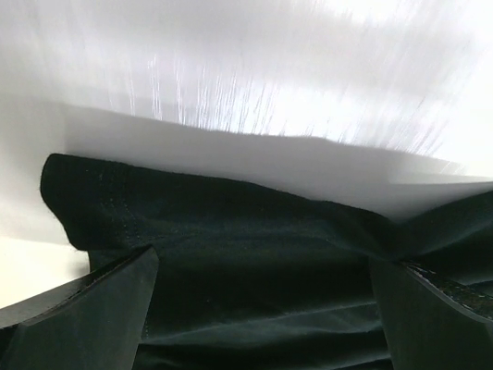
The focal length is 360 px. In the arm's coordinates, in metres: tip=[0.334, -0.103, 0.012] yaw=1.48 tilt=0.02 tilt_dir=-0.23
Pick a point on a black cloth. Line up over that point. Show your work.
Black cloth: pixel (264, 318)
Spot straight below the gripper: (261, 252)
Gap right in the picture ≈ 0.001 m
Gap up in the picture ≈ -0.026 m
Picture right, in the arm's axes = (cos(yaw), sin(yaw)) = (cos(1.48), sin(1.48)) = (0.091, 0.996)
Picture up, in the arm's axes = (-sin(yaw), cos(yaw)) = (-0.996, 0.091)
Move = gap right * picture right + gap up * picture up = 0.001 * (0.091, 0.996) + (-0.026) * (-0.996, 0.091) = (0.026, -0.001) m
Target = tip + move = (0.334, -0.103) + (0.026, -0.001) = (0.360, -0.104) m
Distance to move = sqrt(0.026^2 + (-0.001)^2) = 0.026 m
Lined up before the move (within 0.02 m)? 0.026 >= 0.02, so no
